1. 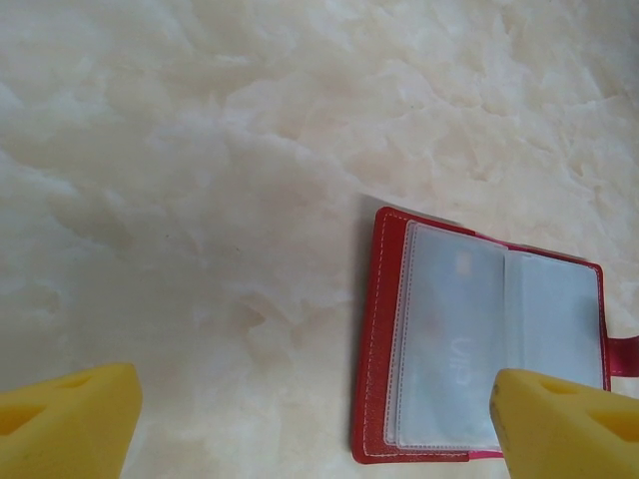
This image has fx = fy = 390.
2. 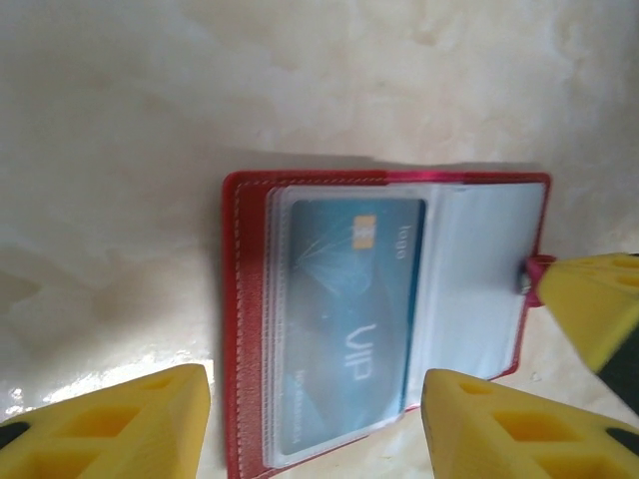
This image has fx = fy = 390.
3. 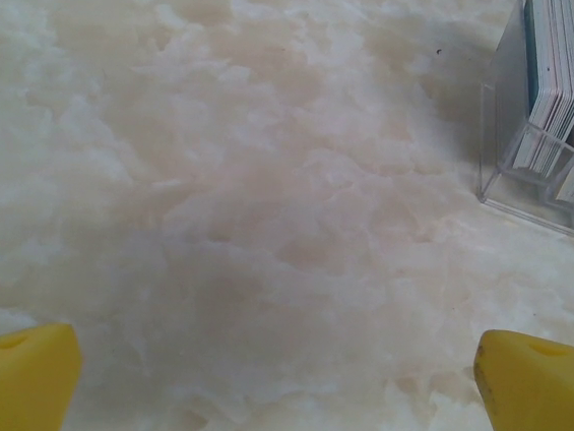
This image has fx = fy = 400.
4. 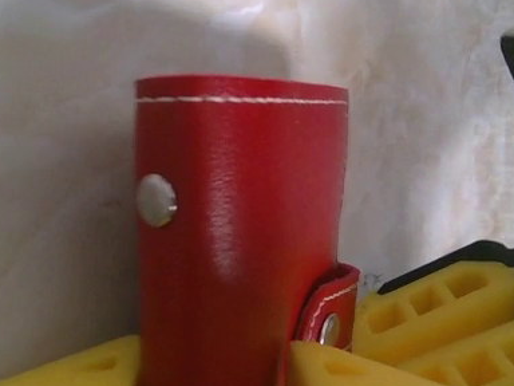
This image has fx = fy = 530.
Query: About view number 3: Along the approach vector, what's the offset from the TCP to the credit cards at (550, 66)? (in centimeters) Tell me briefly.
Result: That'd be 12.1 centimetres.
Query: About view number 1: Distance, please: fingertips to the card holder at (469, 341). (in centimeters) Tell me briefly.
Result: That's about 10.8 centimetres.
